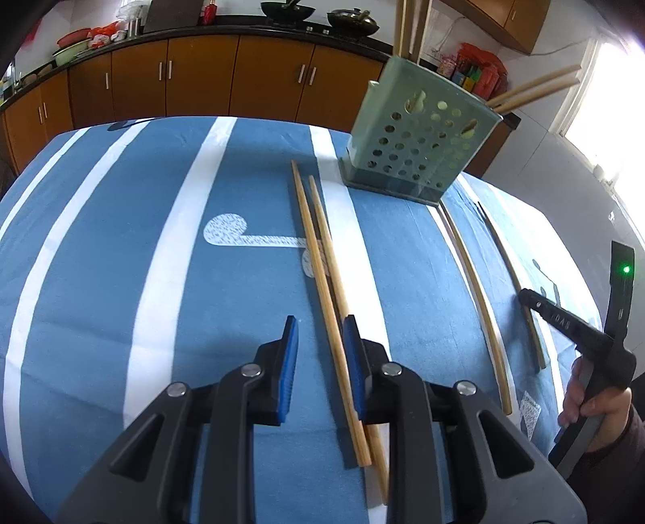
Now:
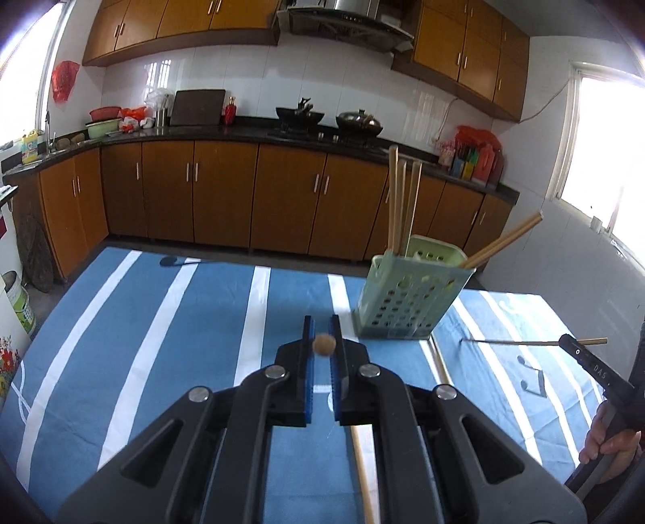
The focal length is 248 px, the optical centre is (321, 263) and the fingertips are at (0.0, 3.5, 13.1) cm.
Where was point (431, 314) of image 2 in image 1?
[444, 168]
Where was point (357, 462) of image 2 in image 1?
[336, 369]
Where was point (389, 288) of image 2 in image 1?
[393, 110]
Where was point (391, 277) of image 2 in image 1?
[397, 93]
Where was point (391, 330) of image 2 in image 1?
[392, 180]
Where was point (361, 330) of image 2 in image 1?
[352, 175]
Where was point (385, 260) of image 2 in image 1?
[389, 70]
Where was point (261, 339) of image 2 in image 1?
[211, 180]
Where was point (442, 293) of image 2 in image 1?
[460, 139]
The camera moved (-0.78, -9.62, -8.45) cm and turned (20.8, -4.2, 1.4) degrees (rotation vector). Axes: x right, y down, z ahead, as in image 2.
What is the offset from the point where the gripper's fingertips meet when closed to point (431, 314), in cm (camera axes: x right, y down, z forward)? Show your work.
Match in image 1: (444, 168)
Lens distortion: too large to triangulate
Depth: about 33.3 cm
Right of the camera: about 16.1 cm
Down from the camera: about 7.6 cm
From the fingertips = (right, down, depth) - fingertips = (16.1, 7.6, 33.3) - (0.0, 3.5, 13.1) = (16.1, 4.1, 20.2) cm
Between the fingers? no
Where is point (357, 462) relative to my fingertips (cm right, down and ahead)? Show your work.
Match in image 1: (336, 369)
Lens distortion: too large to triangulate
Depth: about 18.9 cm
Right of the camera: about 3.6 cm
Down from the camera: about 20.2 cm
From the fingertips = (right, down, depth) - fingertips = (3.6, 20.2, 18.9) - (0.0, 3.5, 13.1) = (3.6, 16.7, 5.8) cm
Between the fingers? no
